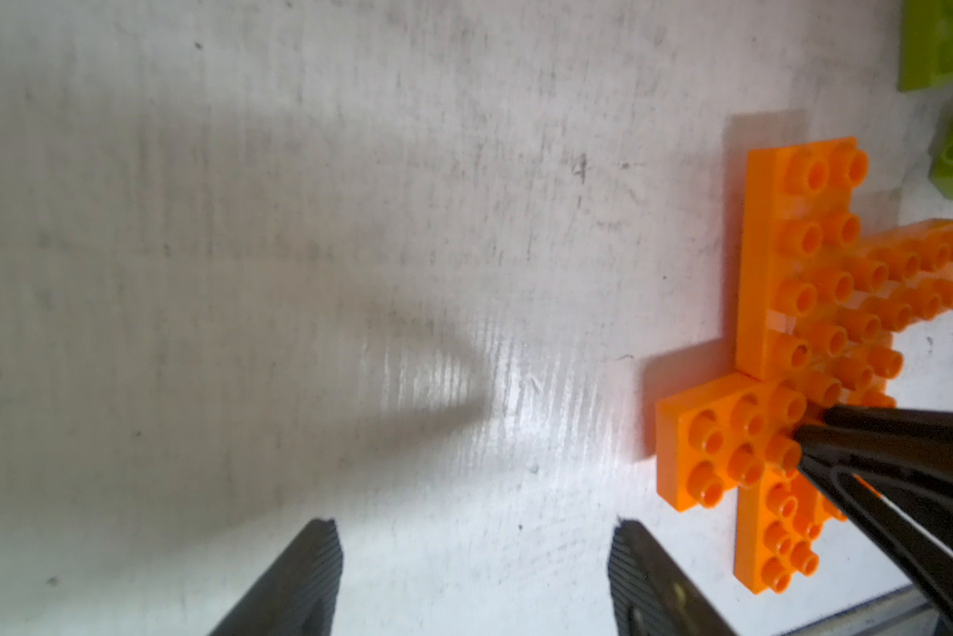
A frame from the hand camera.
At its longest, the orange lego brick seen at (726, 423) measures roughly 50 mm.
